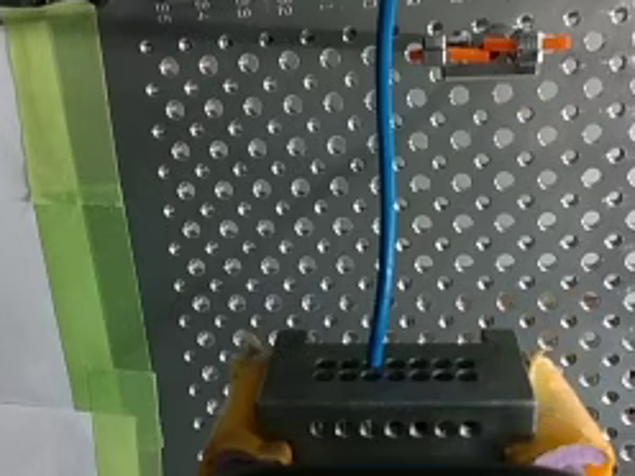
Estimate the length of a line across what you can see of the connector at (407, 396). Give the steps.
True size: about 4.0 cm
Edges: (259, 396), (531, 396)
Size in pixels = 531 - 259 = 272 px
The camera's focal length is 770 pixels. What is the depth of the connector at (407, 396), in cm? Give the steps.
Distance from the camera = focal length * true size / size in pixels = 770 * 4.0 / 272 = 11.3 cm
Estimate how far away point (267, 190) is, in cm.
38.6
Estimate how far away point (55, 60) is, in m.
0.38
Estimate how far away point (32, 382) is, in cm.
44.0
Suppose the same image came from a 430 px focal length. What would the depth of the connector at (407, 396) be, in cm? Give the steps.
Distance from the camera = focal length * true size / size in pixels = 430 * 4.0 / 272 = 6.3 cm
